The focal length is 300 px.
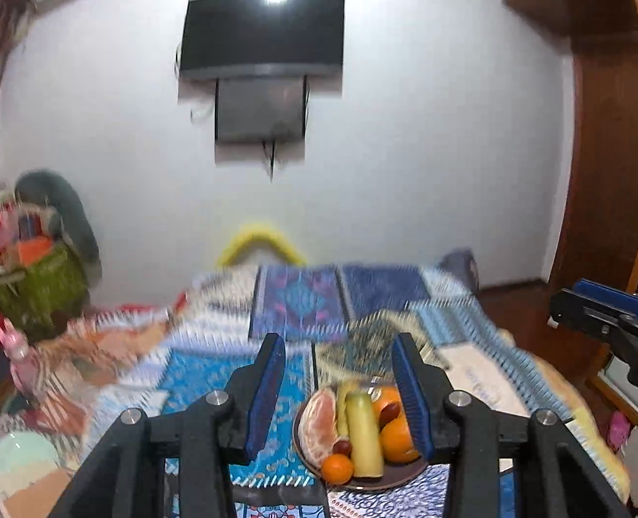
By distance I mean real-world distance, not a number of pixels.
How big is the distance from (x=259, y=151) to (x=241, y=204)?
0.854ft

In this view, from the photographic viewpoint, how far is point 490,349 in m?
0.52

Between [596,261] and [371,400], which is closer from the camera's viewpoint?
[371,400]

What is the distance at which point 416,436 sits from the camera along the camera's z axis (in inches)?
2.73

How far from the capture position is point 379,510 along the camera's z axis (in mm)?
246

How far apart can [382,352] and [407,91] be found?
1314mm

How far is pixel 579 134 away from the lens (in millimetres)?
1369

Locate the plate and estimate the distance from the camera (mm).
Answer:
(408,475), 275 mm

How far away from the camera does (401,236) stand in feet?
5.17

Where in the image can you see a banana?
(364, 439)

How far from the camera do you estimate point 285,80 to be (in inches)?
44.39

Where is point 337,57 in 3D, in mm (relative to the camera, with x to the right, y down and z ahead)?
(65, -901, 1129)

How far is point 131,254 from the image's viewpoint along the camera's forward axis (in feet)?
4.38

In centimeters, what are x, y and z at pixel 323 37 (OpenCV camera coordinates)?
(0.0, -99.2, 108.0)

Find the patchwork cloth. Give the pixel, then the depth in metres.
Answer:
(200, 373), 0.448 metres

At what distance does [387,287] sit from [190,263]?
108.3cm

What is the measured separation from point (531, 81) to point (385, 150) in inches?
48.27

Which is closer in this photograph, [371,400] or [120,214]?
[371,400]

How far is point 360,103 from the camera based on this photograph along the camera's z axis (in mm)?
1287

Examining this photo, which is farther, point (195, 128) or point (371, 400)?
point (195, 128)
